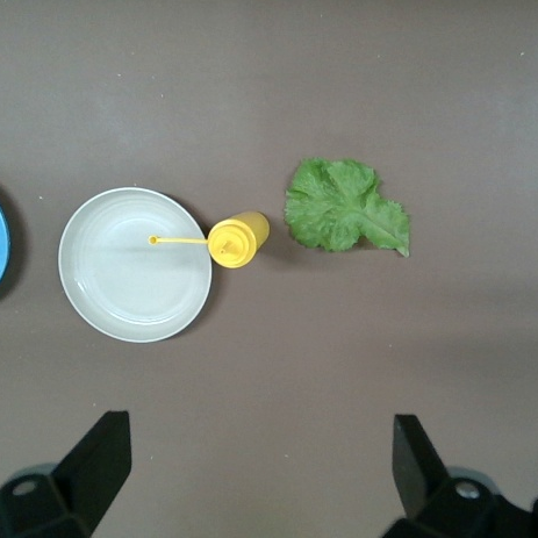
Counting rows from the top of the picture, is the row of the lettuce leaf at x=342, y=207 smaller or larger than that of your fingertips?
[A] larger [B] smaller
B
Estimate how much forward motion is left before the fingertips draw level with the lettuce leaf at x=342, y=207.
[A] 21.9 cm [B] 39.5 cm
B
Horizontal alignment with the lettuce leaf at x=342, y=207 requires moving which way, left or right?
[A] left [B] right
B
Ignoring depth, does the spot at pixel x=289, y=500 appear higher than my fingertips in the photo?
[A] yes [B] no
B
